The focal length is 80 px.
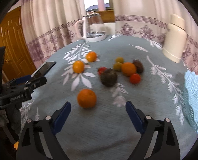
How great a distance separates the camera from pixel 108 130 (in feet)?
0.366

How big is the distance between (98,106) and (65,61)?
243 millimetres

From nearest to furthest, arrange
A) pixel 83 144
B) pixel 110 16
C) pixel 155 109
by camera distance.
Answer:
1. pixel 83 144
2. pixel 155 109
3. pixel 110 16

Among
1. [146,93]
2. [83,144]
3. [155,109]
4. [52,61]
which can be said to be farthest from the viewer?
[52,61]

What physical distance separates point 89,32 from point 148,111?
48.7 cm

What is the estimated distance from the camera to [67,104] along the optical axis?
95 mm

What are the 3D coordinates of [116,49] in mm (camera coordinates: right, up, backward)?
(82, 142, -312)

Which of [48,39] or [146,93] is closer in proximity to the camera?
[146,93]

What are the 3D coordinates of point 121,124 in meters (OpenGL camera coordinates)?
(0.042, -0.079, -0.117)

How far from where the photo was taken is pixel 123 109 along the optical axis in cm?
13.7

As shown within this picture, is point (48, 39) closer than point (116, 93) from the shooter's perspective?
No

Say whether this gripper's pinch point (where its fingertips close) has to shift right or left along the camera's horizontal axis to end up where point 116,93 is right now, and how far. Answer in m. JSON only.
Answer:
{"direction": "right", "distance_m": 0.039}

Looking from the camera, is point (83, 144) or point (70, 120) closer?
point (83, 144)

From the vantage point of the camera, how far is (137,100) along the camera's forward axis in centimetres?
14.4

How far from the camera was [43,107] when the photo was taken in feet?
0.509

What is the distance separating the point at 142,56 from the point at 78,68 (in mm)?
244

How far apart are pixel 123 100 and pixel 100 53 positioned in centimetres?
22.0

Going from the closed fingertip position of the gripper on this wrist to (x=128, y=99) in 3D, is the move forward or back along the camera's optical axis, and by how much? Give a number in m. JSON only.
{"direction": "forward", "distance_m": 0.021}

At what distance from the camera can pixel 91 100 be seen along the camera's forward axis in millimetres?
138

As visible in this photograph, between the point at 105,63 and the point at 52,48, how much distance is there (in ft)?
3.370

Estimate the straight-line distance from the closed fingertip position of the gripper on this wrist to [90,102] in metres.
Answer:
0.017

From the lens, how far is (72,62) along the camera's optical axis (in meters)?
0.284

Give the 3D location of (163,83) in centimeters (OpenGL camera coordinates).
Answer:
(18.6, -0.7, -15.7)

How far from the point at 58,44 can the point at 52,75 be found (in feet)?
2.335

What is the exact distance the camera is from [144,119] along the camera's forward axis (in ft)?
0.205

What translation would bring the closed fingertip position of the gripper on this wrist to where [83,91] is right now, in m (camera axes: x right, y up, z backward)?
(-0.031, 0.016, -0.017)

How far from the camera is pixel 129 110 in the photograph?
92 mm
